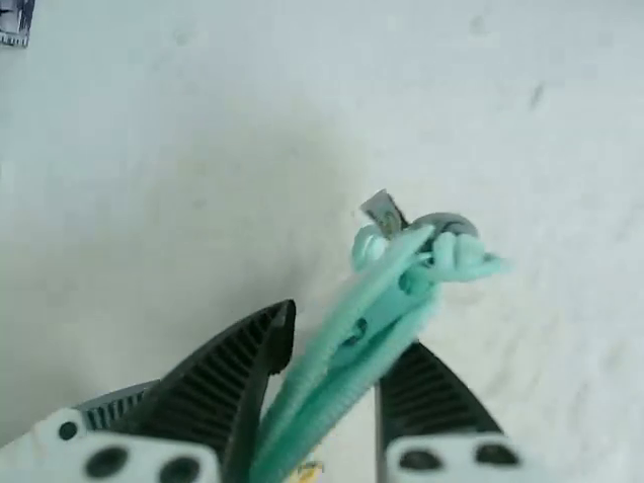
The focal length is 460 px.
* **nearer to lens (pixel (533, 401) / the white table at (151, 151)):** pixel (533, 401)
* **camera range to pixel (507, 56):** 12.3 inches
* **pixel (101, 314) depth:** 12.8 inches
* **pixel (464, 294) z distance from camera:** 11.6 inches
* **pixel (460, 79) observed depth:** 12.4 inches
